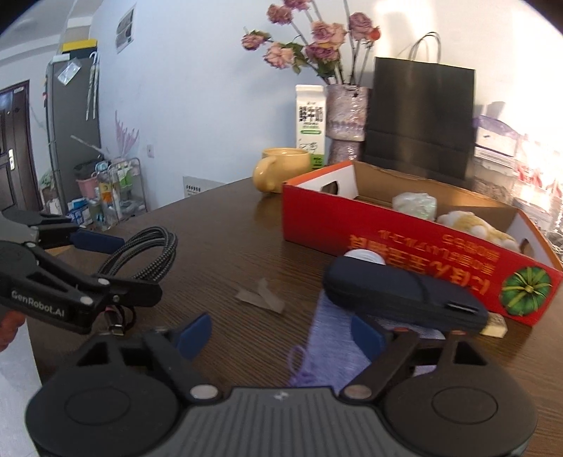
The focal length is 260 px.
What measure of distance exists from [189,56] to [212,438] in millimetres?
1394

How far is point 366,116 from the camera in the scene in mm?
564

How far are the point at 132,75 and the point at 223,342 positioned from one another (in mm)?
1962

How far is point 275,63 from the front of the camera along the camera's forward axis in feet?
1.650

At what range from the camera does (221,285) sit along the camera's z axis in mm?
245

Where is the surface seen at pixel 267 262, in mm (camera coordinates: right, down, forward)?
(-16, 10, 280)

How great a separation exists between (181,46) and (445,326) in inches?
58.03

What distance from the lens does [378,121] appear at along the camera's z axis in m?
0.542

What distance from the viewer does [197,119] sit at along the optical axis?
1062 mm

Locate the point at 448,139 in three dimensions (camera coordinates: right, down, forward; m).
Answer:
(0.368, -0.253, 0.452)

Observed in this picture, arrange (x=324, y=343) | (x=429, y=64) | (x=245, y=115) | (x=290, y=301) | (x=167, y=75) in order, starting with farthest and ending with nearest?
(x=167, y=75), (x=245, y=115), (x=429, y=64), (x=290, y=301), (x=324, y=343)

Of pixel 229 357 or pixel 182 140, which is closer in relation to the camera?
pixel 229 357

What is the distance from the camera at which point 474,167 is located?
44.1 cm

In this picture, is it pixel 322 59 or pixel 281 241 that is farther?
pixel 322 59

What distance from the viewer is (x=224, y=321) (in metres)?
0.204

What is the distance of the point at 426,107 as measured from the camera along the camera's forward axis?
458 millimetres

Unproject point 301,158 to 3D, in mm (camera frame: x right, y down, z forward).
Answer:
(35, -176, 461)

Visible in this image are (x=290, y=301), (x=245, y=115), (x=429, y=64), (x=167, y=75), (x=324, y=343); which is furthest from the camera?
(x=167, y=75)

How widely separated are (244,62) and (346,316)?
1.010 meters

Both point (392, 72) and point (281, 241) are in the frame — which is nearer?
point (281, 241)

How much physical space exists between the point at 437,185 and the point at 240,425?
45.3 centimetres

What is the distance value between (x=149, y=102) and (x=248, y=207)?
1.395 m

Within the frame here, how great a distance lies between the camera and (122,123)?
5.082 feet
